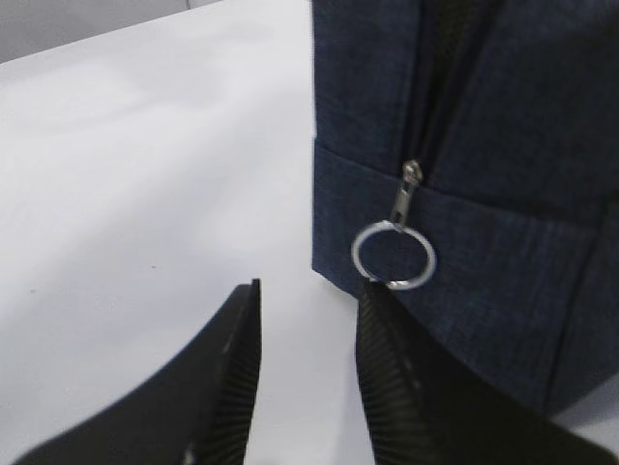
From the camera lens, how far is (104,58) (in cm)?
61.6

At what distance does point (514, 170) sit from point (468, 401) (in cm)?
8.4

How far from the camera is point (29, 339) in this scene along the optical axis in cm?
23.8

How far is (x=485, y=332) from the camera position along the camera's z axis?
172mm

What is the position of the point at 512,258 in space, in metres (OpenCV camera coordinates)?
(0.064, 0.014, 0.153)

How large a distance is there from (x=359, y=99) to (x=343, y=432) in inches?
4.86

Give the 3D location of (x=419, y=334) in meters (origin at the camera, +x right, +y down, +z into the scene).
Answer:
(0.021, 0.023, 0.091)

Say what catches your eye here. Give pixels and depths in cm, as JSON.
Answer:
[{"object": "bag", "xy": [503, 145], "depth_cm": 13.1}]

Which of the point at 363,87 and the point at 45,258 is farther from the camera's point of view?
the point at 45,258

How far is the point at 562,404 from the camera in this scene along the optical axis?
176 mm

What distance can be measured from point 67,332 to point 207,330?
0.597 feet

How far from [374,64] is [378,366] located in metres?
0.091

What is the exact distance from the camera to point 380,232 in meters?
0.173

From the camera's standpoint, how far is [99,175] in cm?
36.5

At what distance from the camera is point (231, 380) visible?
3.27 inches

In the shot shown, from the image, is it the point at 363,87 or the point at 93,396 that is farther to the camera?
the point at 93,396

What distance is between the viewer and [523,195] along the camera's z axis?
0.456 ft

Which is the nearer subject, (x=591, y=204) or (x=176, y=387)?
(x=176, y=387)
